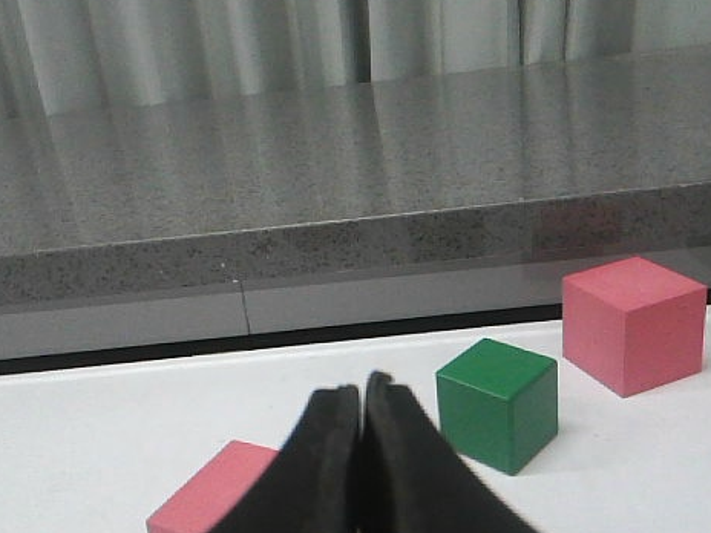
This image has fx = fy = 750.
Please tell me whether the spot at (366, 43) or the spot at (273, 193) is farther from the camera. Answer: The spot at (366, 43) is deeper.
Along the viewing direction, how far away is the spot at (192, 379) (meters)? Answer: 0.540m from the camera.
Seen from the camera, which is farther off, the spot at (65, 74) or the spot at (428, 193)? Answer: The spot at (65, 74) is more distant.
